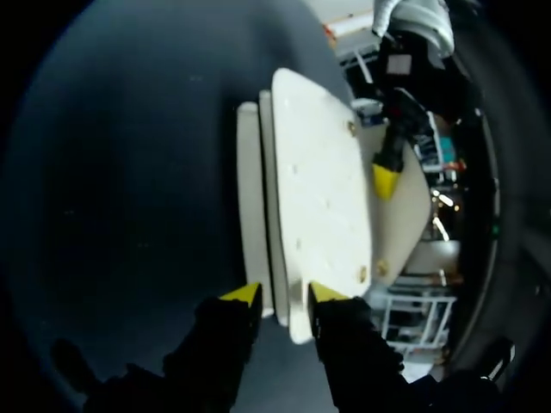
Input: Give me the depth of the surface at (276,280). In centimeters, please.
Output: 12.4 centimeters
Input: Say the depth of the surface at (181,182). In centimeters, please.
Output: 10.7 centimeters
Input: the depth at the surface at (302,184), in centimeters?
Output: 11.7 centimeters
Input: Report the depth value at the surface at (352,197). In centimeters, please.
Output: 15.8 centimeters
